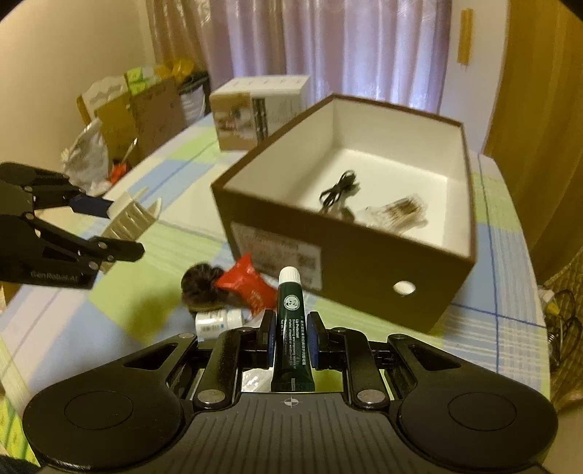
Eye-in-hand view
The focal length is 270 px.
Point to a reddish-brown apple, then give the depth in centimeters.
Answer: I'd need a view that shows the reddish-brown apple, and this one doesn't.
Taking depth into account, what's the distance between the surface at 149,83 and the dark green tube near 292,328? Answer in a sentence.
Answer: My estimate is 154.6 cm.
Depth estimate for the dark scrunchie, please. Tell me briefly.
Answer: About 27.6 cm from the camera.
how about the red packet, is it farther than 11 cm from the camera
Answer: Yes.
